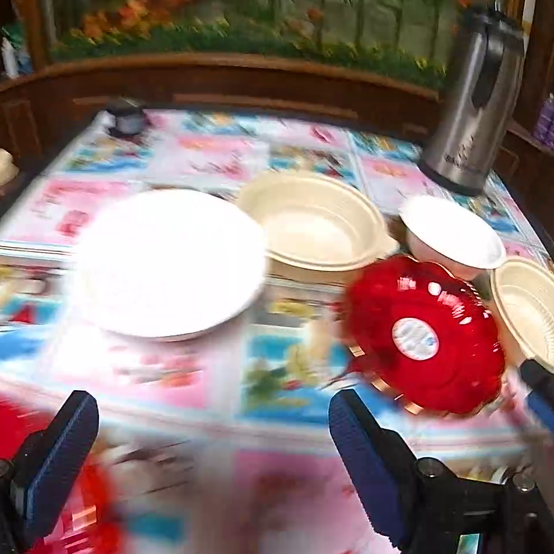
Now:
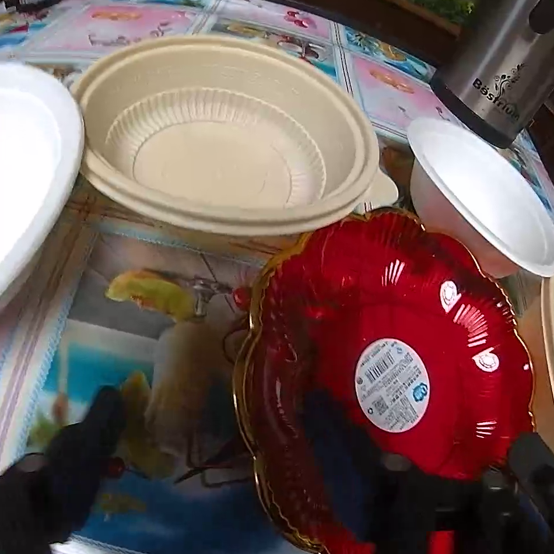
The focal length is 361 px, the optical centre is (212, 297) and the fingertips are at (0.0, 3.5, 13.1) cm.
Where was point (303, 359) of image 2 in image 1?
[369, 331]
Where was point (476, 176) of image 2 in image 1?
[442, 228]
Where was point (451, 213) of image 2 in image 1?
[430, 250]
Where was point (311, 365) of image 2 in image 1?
[373, 333]
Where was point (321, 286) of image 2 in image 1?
[370, 295]
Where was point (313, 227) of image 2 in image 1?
[359, 266]
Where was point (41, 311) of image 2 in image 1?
[237, 322]
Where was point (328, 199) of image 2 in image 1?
[363, 252]
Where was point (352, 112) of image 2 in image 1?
[370, 208]
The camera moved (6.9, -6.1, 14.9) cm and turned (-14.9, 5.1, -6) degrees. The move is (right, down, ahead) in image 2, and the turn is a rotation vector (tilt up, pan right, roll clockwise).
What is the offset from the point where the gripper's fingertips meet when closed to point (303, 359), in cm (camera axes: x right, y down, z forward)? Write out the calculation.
Match in image 1: (369, 331)
Lens distortion: significant, but it mostly cancels in the depth
Without the rotation = (369, 331) rotated by (14.9, -5.1, 6) degrees = (333, 251)
Parallax in y = 251 - 359 = -108 px
Pixels from centre = 251 - 297 = -46 px
Depth = (focal length * move down - pixels from centre * move ahead) / parallax = (361 * (-6.1) - (-46) * 14.9) / (-108) = (-2202.1 - (-685.4)) / (-108) = -1516.7 / (-108) = 14.0 cm
Right of the camera ≈ 3.7 cm
Down from the camera ≈ 2.5 cm
Offset = (right, down, depth) - fingertips = (3.7, 2.5, 14.0) - (0.0, 3.5, 13.1) = (3.7, -1.0, 0.9) cm
Between the fingers? maybe
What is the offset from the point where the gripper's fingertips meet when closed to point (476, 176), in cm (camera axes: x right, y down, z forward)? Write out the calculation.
Match in image 1: (442, 228)
Lens distortion: too large to triangulate
Estimated depth ≈ 18.6 cm
Right of the camera ≈ 17.9 cm
Down from the camera ≈ -8.2 cm
Offset = (right, down, depth) - fingertips = (17.9, -8.2, 18.6) - (0.0, 3.5, 13.1) = (17.9, -11.7, 5.5) cm
Between the fingers? no
